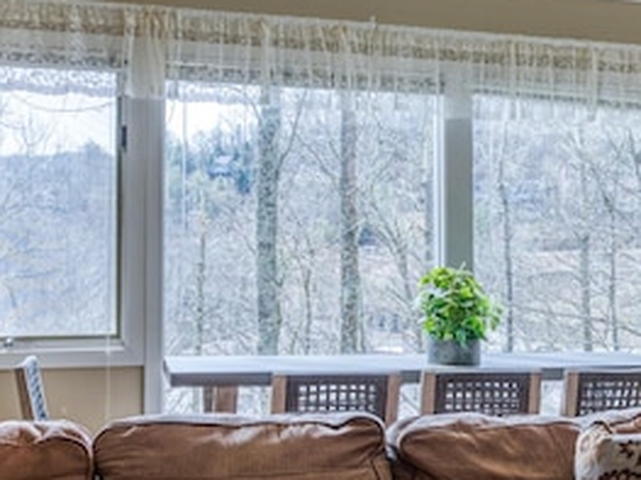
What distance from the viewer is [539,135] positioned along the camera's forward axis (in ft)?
14.7

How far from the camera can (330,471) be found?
2182mm

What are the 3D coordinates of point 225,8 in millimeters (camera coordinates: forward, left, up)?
(4194, 357, 882)

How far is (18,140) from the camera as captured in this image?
4.03 meters

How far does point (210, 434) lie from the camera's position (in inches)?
86.6

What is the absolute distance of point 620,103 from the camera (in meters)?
4.45

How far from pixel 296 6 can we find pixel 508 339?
1.59 metres

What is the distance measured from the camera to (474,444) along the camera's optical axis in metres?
2.26

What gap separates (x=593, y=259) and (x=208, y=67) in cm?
179

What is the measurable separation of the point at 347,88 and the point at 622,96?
3.87 ft

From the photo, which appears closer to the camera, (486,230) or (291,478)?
(291,478)

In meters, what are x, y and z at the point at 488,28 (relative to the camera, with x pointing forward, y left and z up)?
(4.43, -0.69, 0.87)

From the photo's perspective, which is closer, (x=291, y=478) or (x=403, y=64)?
(x=291, y=478)

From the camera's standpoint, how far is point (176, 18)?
408cm

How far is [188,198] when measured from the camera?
13.7ft

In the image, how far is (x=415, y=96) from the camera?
434 cm

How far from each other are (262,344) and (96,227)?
2.48ft

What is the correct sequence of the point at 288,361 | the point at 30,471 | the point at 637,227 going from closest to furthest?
the point at 30,471 < the point at 288,361 < the point at 637,227

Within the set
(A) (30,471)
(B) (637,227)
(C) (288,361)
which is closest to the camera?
(A) (30,471)

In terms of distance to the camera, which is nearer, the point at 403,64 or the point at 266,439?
the point at 266,439

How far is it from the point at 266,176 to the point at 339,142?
32 centimetres

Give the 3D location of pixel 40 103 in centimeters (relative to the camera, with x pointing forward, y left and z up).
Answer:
(404, 101, 49)

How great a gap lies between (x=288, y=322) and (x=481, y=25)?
144cm
